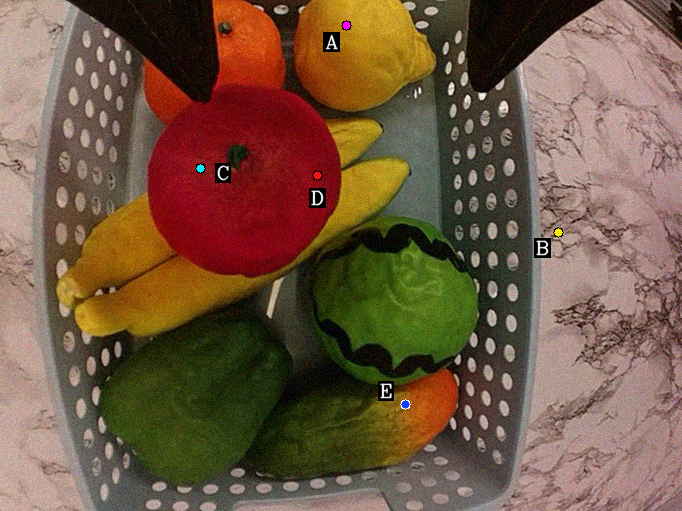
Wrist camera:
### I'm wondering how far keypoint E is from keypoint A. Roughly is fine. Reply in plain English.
Keypoint E lies at a distance from keypoint A of about 0.18m.

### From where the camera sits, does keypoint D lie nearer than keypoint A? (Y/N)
Y

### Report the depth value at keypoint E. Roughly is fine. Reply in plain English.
Relative to the camera, keypoint E sits at a depth of 0.17m.

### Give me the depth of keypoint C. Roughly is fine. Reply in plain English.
The estimated depth of keypoint C from the camera is 0.10m.

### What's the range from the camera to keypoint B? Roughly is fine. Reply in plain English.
Seen from the camera, keypoint B lies at a depth of 0.25m.

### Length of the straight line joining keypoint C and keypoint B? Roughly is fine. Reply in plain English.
Measured in 3D, the distance from keypoint C to keypoint B is 0.26m.

